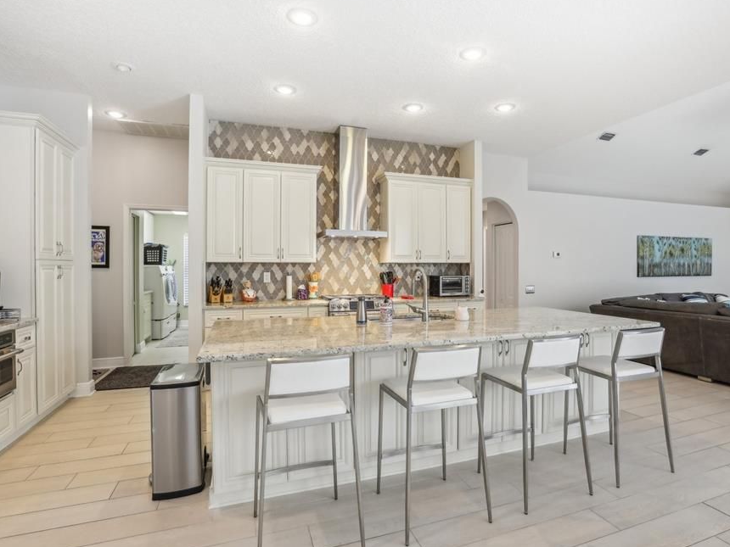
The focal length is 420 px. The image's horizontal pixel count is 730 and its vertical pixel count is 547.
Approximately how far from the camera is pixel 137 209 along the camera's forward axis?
560 cm

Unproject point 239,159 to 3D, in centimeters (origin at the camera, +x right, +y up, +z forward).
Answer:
(-140, 129, 488)

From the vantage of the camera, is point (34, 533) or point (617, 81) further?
point (617, 81)

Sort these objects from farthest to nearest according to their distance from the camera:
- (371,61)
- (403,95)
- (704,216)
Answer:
(704,216) → (403,95) → (371,61)

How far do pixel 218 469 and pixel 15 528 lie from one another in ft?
3.20

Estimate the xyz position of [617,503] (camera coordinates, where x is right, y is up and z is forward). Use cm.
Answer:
(141, -128, 224)

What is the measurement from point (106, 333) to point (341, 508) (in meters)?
4.53

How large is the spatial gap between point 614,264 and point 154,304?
842 cm

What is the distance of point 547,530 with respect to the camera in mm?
2033

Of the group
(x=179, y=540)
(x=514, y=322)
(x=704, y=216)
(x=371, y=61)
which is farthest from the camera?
(x=704, y=216)

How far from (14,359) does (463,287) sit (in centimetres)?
438

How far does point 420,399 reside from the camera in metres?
2.17

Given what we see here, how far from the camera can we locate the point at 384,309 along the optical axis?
9.66ft

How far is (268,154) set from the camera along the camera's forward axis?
16.9ft

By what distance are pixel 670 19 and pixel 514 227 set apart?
3.99 metres

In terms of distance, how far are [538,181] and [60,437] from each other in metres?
7.28

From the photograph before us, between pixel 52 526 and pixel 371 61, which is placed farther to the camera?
pixel 371 61

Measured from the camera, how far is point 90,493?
254 centimetres

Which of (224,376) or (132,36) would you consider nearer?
(224,376)

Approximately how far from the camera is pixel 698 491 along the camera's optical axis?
2323mm

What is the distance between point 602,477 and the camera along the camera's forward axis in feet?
8.27

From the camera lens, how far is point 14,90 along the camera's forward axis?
4.17 metres

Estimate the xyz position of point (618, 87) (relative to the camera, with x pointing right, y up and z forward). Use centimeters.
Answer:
(233, 171, 372)
